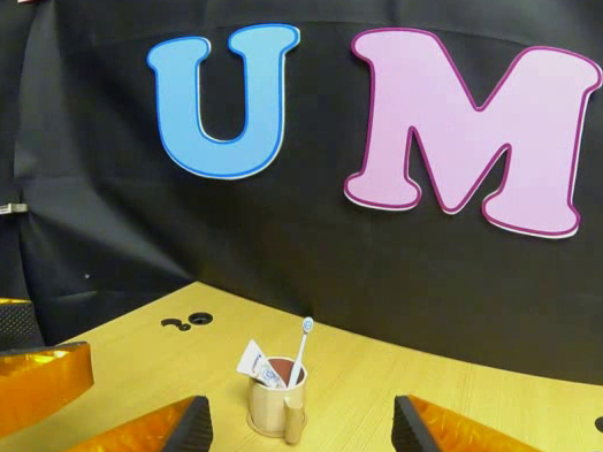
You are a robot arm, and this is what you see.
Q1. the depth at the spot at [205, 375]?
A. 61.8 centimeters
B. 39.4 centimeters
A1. A. 61.8 centimeters

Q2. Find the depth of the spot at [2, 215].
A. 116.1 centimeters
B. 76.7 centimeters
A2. B. 76.7 centimeters

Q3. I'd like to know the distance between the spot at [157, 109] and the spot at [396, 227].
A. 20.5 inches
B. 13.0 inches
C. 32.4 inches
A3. A. 20.5 inches

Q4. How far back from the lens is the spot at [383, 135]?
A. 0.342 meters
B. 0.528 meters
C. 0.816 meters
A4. B. 0.528 meters

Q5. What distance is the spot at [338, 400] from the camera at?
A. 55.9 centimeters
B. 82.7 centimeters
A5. A. 55.9 centimeters

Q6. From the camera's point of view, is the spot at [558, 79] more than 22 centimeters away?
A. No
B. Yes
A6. B. Yes

